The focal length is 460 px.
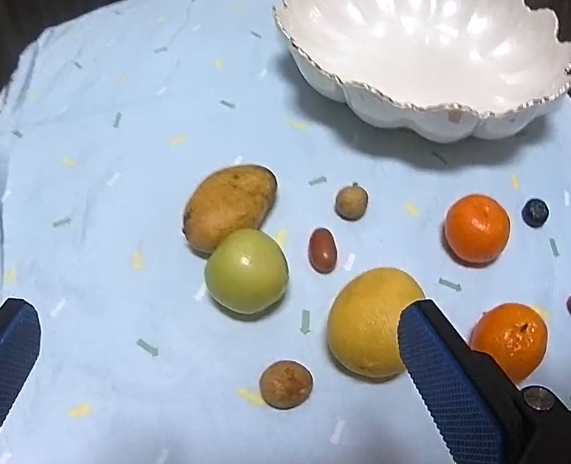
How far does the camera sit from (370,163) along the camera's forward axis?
1.125ft

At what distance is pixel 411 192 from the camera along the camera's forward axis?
326mm

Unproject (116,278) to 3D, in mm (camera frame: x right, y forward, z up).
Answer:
(-109, 282, -32)

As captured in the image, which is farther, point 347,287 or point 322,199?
point 322,199

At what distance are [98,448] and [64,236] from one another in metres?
0.15

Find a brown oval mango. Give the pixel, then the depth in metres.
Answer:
[227,207], 0.278 metres

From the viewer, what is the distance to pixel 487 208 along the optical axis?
27.4cm

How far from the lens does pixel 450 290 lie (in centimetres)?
28.0

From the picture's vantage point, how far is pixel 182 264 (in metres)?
0.29

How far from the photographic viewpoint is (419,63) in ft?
1.34

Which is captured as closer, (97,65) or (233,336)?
(233,336)

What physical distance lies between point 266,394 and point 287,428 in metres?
0.02

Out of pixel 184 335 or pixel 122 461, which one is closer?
pixel 122 461

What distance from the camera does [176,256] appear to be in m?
0.29

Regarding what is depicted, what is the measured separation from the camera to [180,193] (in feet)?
1.06

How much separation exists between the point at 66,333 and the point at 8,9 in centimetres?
57.5

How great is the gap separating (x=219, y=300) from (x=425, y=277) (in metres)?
0.13

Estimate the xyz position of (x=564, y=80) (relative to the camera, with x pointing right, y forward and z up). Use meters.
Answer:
(0.230, 0.302, 0.111)
